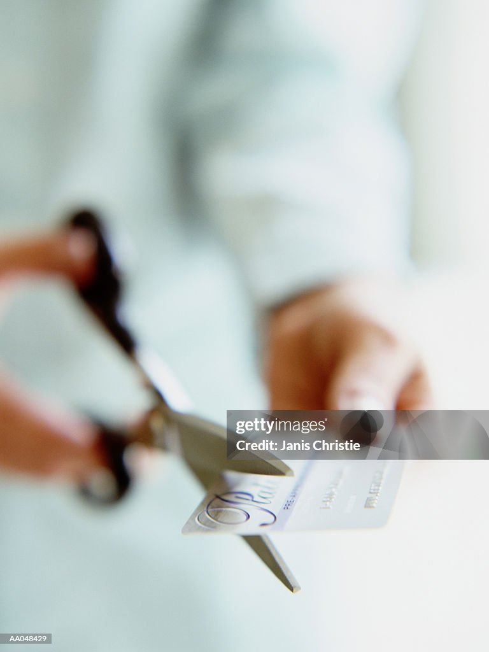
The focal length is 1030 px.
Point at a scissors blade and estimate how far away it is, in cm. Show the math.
Location: (262, 547)
Edges: (197, 469), (297, 591)
Size in the image = √((297 − 197)² + (591 − 469)²) = 158 px
Physical size ≈ 5.8 cm
Distance from the camera = focal length × physical size / size in the image = 1030 × 5.8 / 158 = 37.8 cm
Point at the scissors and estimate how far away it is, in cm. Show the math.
Location: (164, 408)
Edges: (68, 220), (292, 591)
Size in the image = √((292 − 68)² + (591 − 220)²) = 433 px
Physical size ≈ 20.6 cm
Distance from the camera = focal length × physical size / size in the image = 1030 × 20.6 / 433 = 49.0 cm
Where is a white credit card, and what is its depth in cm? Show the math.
Location: (301, 498)
Edges: (191, 514), (397, 485)
Size in the image = √((397 − 191)² + (514 − 485)²) = 208 px
Physical size ≈ 7.2 cm
Distance from the camera = focal length × physical size / size in the image = 1030 × 7.2 / 208 = 35.7 cm
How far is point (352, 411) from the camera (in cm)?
39.6
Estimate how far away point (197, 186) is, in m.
0.677
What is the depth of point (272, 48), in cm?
65.0
